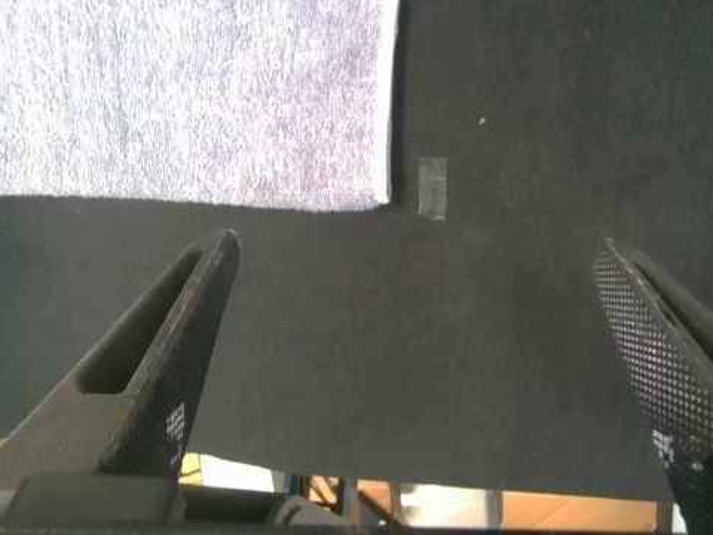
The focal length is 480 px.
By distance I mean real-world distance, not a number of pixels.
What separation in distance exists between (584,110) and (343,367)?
0.180 meters

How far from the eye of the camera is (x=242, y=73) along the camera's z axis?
0.244 m

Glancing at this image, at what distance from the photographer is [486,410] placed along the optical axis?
10.26 inches

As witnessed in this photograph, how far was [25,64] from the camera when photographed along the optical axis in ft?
0.898

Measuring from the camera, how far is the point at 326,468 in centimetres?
29.8

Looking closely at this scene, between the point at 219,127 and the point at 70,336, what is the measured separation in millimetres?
181

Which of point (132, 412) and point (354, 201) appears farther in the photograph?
point (354, 201)

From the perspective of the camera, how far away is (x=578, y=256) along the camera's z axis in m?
0.229

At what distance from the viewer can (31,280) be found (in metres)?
0.321

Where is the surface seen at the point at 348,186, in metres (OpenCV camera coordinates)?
(-0.004, -0.040, 0.242)

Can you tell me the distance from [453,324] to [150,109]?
0.651ft

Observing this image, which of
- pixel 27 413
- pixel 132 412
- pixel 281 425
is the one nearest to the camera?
pixel 132 412

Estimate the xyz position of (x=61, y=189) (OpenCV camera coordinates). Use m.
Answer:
(-0.173, -0.046, 0.288)

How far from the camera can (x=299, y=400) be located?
0.291 m

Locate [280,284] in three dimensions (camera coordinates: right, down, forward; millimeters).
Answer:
(-43, 10, 275)

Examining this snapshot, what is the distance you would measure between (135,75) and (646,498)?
353 mm

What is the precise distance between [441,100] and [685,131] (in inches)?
4.24

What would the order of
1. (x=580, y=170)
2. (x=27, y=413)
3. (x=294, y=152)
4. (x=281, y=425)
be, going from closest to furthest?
(x=580, y=170)
(x=294, y=152)
(x=281, y=425)
(x=27, y=413)

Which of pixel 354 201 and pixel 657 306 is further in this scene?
pixel 354 201

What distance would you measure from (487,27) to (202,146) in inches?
6.05

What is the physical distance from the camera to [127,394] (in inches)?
3.07

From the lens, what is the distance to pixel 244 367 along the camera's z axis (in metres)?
0.295

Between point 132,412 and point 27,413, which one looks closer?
point 132,412
